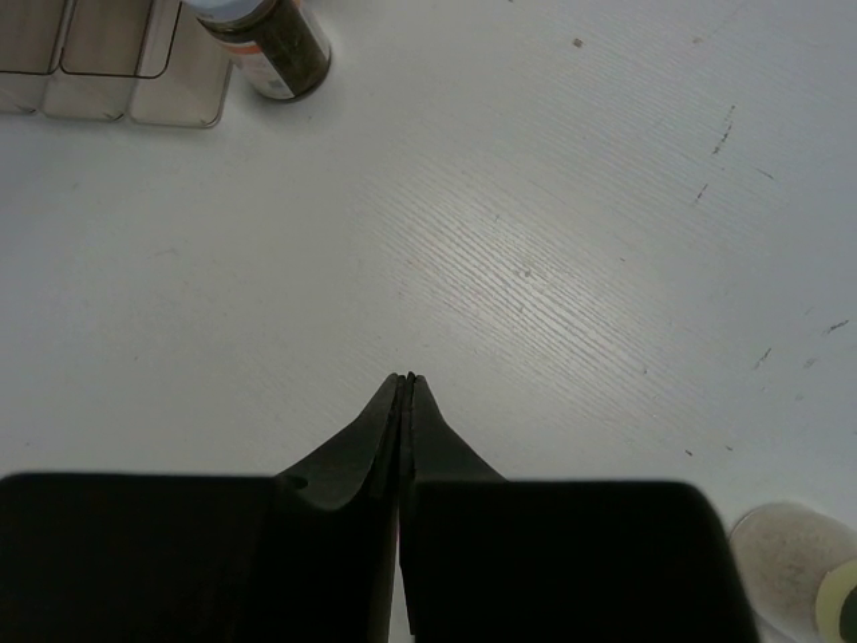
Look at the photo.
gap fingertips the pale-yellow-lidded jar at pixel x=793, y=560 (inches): 10
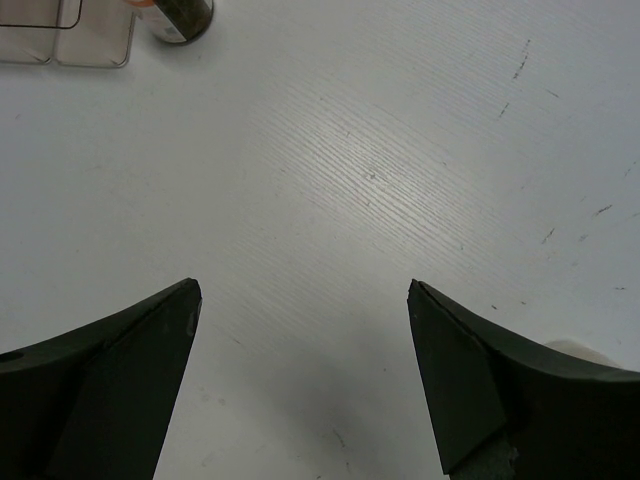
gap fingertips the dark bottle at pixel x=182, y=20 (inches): 11
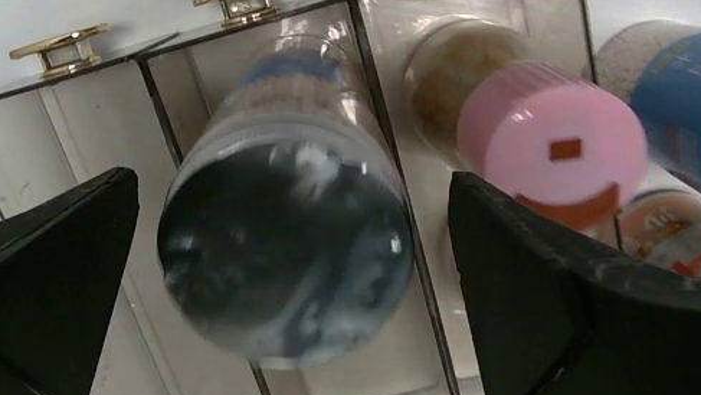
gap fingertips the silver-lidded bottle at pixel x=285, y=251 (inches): 1
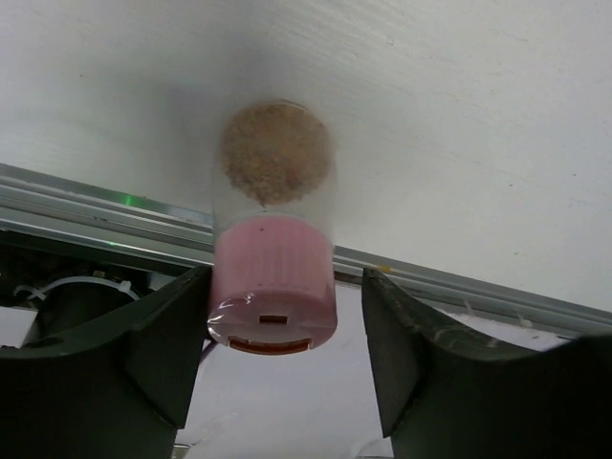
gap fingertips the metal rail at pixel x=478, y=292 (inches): 9
